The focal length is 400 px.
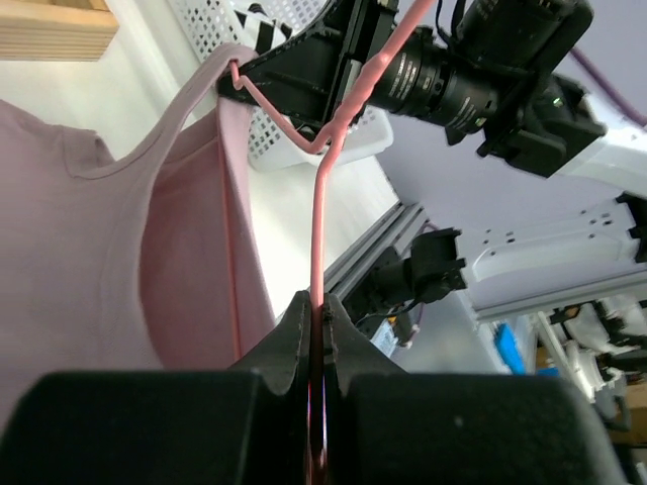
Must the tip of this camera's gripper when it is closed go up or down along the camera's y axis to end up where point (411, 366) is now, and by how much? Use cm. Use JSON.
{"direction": "down", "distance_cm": 17.4}

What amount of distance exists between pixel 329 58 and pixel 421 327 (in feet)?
1.746

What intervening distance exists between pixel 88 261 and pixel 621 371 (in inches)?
58.15

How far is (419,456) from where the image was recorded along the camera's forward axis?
30mm

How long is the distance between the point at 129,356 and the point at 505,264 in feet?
1.456

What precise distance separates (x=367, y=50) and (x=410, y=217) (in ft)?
1.840

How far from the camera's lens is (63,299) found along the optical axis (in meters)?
0.285

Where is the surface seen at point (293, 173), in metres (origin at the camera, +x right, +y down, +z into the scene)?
(-0.045, -0.106, 0.573)

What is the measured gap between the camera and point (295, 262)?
51.4 centimetres

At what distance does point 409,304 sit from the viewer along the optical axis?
63.5 cm

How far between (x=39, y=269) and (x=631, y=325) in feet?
4.611

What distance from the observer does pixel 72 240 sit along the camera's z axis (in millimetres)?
302

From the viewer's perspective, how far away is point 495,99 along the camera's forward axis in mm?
296

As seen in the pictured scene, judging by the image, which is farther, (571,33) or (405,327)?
(405,327)

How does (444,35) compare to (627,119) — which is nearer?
(444,35)

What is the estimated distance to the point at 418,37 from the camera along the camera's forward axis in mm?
278

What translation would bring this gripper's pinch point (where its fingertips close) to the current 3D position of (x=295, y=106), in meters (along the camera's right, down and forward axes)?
(-0.020, -0.122, 0.139)

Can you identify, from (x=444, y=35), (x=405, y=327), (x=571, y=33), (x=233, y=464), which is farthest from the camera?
(x=405, y=327)

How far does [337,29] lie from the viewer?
0.264m

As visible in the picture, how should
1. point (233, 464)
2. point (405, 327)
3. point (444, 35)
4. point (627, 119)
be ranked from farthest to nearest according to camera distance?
point (405, 327) → point (627, 119) → point (444, 35) → point (233, 464)

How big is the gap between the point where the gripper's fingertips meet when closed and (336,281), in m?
0.407

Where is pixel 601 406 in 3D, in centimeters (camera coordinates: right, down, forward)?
(97.7, 56.9, 137.8)

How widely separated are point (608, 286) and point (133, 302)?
0.817 m

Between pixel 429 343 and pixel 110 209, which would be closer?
pixel 110 209

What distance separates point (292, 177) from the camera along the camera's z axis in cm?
56.7

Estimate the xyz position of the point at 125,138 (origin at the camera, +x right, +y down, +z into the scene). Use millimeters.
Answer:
(-197, -106, 386)

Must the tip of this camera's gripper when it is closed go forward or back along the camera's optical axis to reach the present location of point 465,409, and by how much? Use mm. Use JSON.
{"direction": "back", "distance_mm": 117}
